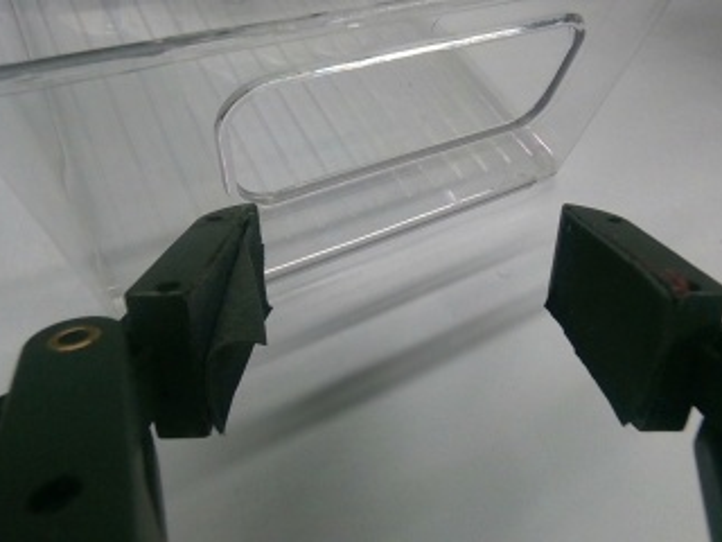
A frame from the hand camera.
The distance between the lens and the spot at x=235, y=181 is 160 mm.
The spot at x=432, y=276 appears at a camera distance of 153 mm.
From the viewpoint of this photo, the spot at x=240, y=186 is 159 mm away.
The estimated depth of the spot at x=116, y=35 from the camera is 188 mm.
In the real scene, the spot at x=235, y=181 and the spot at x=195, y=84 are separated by 47 mm, point to point.
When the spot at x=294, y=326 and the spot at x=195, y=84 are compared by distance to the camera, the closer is the spot at x=294, y=326.
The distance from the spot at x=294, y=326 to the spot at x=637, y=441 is 103 mm.
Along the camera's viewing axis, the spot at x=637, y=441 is 134 mm out.
